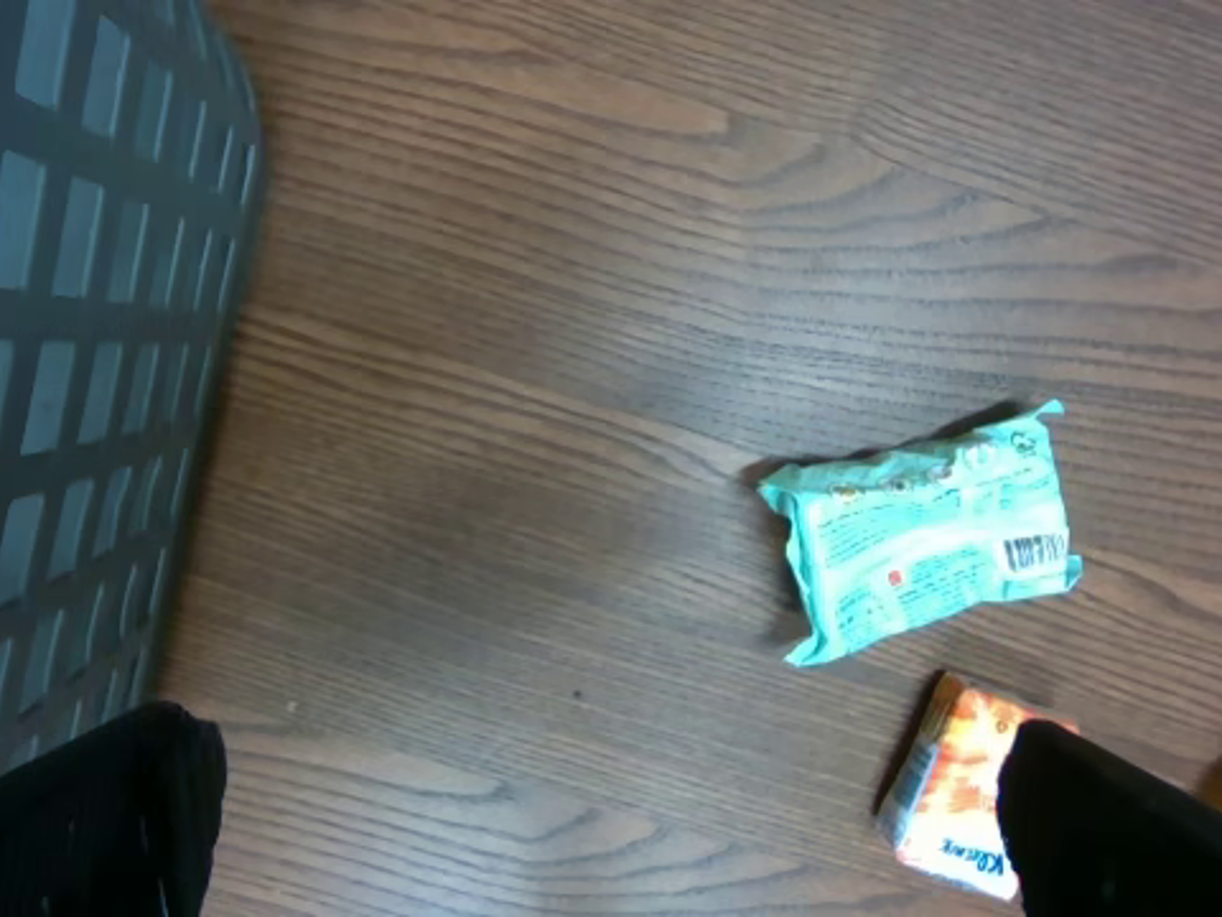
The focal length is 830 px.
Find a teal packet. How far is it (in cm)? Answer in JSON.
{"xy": [930, 526], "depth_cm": 31.1}
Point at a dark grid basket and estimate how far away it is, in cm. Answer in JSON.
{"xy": [26, 143], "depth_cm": 15.7}
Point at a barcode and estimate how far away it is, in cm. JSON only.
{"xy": [1032, 551], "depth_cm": 31.9}
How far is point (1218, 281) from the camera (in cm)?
33.0
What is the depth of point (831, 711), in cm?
34.5
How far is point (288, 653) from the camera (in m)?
0.34
